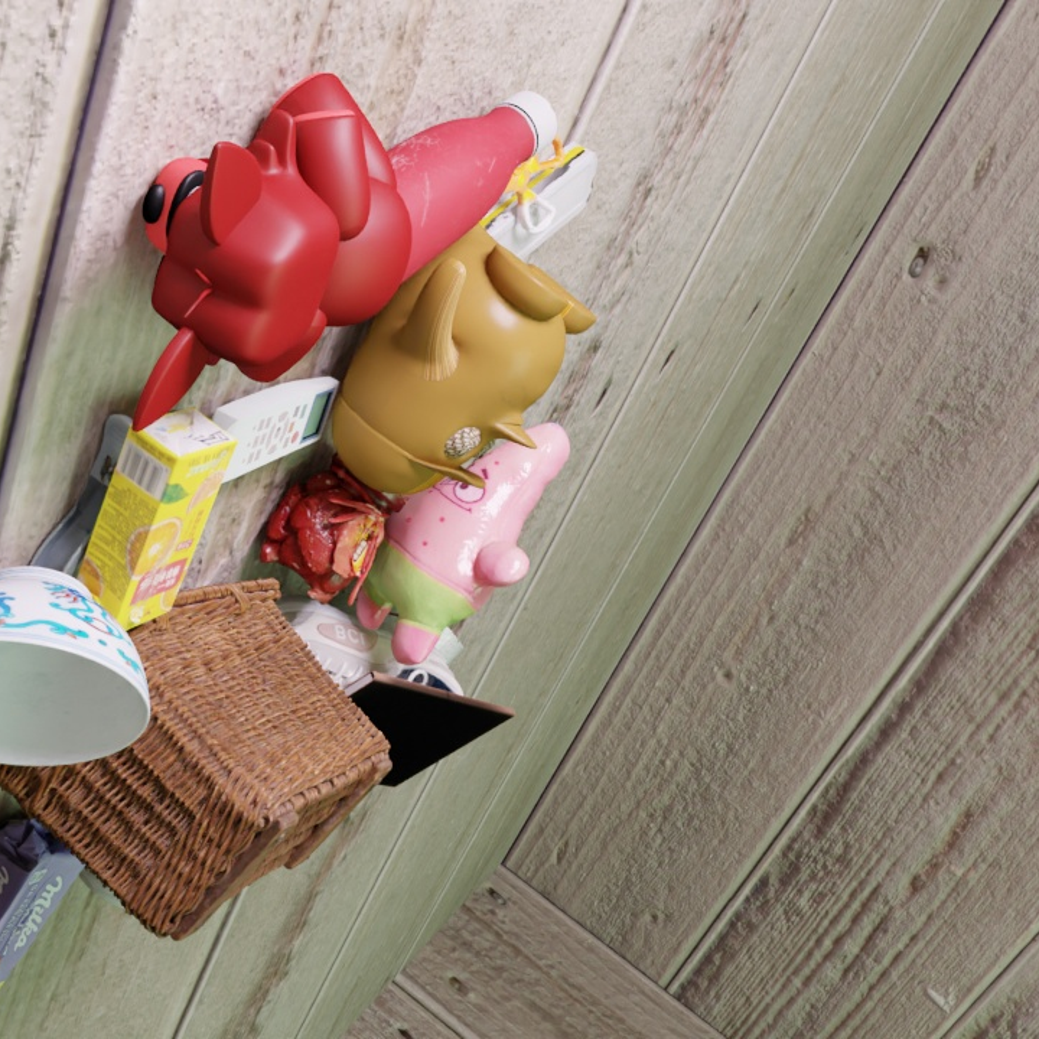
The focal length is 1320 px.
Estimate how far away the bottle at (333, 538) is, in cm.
104.6
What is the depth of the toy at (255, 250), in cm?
69.5
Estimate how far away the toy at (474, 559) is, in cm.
109.8
